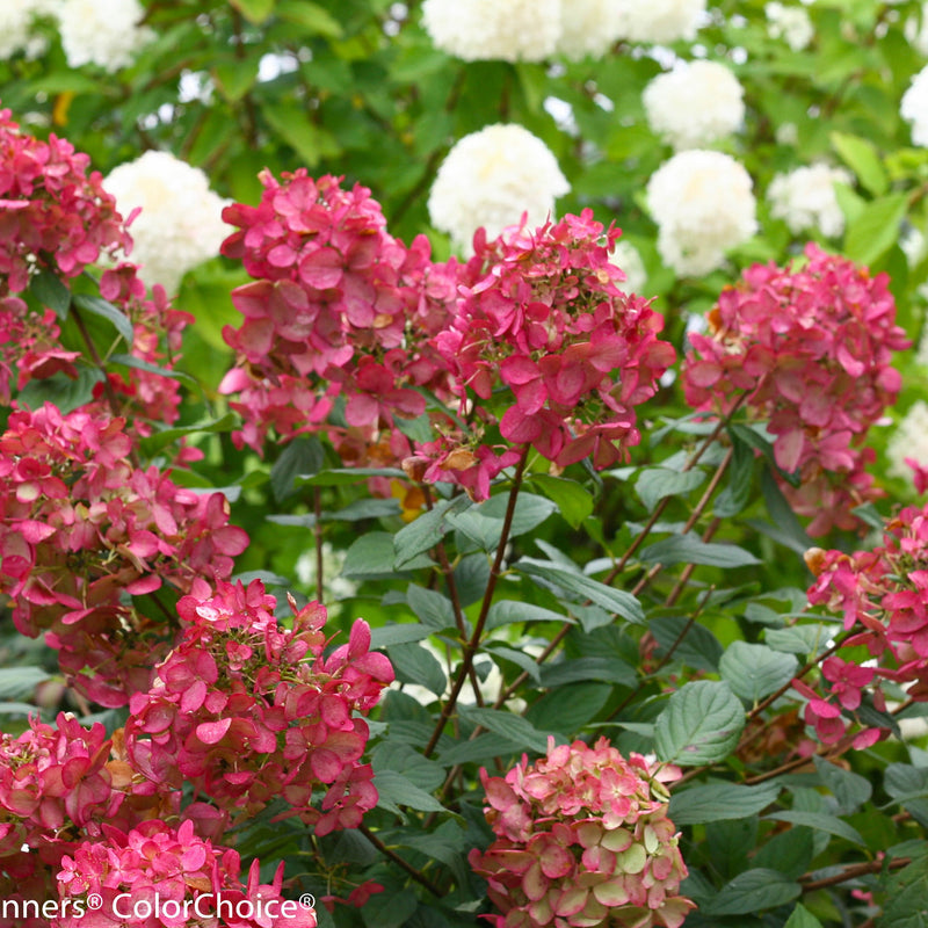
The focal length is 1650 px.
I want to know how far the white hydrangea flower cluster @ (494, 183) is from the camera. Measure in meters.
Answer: 1.55 m
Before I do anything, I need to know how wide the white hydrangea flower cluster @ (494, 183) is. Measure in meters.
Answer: 0.13 m
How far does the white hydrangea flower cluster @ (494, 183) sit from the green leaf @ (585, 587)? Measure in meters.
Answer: 0.69 m
